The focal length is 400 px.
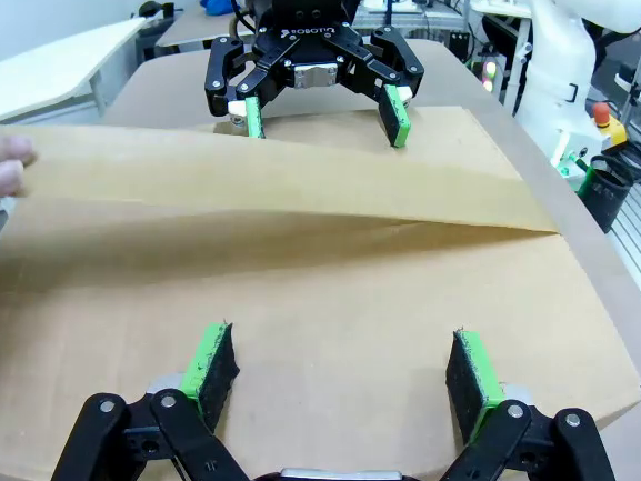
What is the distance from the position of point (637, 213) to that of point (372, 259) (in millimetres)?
671

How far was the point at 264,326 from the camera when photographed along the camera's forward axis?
0.156 meters

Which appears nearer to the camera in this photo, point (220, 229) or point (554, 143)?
point (220, 229)

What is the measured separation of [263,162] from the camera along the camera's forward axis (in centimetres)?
19.0

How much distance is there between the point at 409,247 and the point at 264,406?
4.13 inches

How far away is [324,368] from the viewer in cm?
14.2

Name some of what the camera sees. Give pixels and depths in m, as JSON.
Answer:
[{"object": "lid", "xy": [331, 300], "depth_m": 0.164}, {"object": "lifted strip", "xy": [263, 177], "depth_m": 0.185}]

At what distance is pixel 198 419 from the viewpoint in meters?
0.087

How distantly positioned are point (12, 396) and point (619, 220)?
779 mm

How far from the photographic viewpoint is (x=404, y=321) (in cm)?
15.5

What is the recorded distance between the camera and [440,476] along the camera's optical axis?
11.6 centimetres

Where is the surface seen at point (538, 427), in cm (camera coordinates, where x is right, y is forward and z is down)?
(5.7, 8.6, 4.9)

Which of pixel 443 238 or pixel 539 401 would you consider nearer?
pixel 539 401

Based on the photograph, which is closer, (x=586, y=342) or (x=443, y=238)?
(x=586, y=342)

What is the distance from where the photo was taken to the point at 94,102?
912 millimetres

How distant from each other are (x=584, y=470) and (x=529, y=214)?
0.166 m

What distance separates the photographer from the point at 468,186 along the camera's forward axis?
0.214m

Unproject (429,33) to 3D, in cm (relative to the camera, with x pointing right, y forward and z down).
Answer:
(44.6, 146.3, -84.5)
